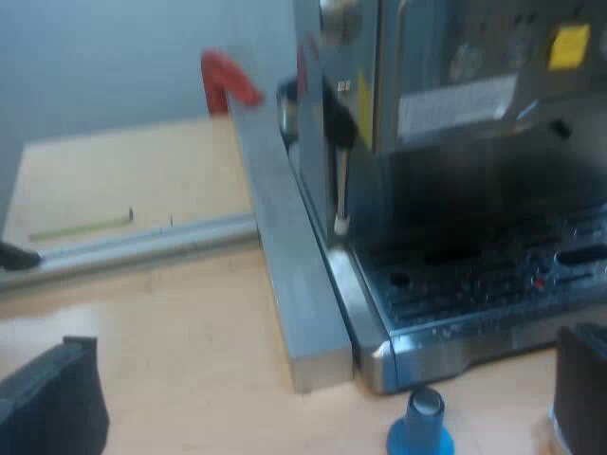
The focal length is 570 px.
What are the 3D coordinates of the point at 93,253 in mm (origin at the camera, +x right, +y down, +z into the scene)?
(-222, 12, 591)

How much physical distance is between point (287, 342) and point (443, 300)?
13.3 cm

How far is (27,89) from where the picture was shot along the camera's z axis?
3.028 ft

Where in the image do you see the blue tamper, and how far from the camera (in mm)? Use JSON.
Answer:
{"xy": [423, 429], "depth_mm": 399}

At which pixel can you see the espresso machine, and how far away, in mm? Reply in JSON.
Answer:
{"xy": [455, 114], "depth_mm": 333}

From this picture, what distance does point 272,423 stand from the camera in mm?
468

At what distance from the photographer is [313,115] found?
0.491 meters

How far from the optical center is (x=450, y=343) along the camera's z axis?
45.6cm

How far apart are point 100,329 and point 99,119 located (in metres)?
0.532

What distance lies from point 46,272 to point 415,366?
0.373 meters

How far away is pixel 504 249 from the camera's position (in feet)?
1.698

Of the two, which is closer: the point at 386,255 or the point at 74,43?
the point at 386,255

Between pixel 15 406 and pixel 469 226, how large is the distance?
493 millimetres

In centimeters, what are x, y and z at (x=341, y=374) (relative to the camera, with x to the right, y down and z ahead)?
(2.6, 11.1, 48.0)

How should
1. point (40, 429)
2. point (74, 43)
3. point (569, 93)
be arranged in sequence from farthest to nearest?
point (74, 43) > point (569, 93) > point (40, 429)

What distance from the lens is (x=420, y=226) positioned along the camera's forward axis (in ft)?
1.779

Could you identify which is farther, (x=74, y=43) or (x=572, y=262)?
(x=74, y=43)

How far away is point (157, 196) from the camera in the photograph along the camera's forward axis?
0.681 m

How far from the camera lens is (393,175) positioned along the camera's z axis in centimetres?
49.6
